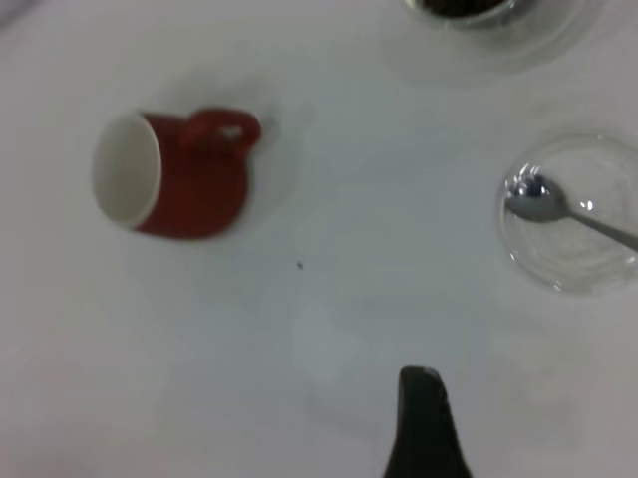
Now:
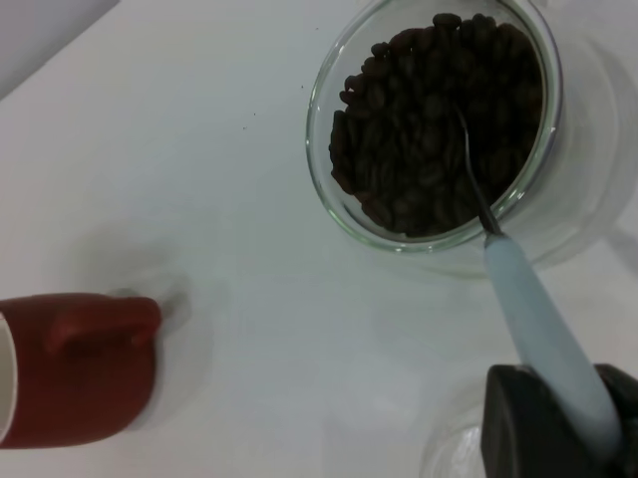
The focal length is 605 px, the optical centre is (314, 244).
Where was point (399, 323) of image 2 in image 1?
[467, 108]
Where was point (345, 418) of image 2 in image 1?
[421, 187]
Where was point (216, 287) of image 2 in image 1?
[304, 109]
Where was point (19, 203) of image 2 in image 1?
[98, 69]
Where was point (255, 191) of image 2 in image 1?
[340, 26]
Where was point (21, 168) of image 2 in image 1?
[98, 38]
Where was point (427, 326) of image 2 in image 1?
[490, 106]
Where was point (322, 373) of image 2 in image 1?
[401, 158]
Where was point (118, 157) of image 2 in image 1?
[203, 16]
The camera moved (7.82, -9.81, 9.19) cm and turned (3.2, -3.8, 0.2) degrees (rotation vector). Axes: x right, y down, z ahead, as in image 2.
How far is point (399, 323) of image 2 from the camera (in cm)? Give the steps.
Same point in image 1: (467, 108)
Lens distortion: small
Without the rotation = (467, 108) rotated by (-3.2, 3.8, -0.2) degrees = (508, 140)
Parallax in y = 140 - 323 = -183 px
Pixels from centre = 140 - 244 = -104 px
Depth = (focal length * move down - pixels from centre * move ahead) / parallax = (605 * (-9.81) - (-104) * 9.19) / (-183) = (-5935.05 - (-955.76)) / (-183) = -4979.29 / (-183) = 27.2 cm
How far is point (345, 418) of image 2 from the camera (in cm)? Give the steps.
Same point in image 1: (421, 187)
Lens distortion: small
Without the rotation = (421, 187) rotated by (-3.2, 3.8, -0.2) degrees = (462, 220)
Parallax in y = 220 - 418 = -198 px
Pixels from centre = 220 - 244 = -24 px
Depth = (focal length * move down - pixels from centre * move ahead) / parallax = (605 * (-9.81) - (-24) * 9.19) / (-198) = (-5935.05 - (-220.56)) / (-198) = -5714.49 / (-198) = 28.9 cm
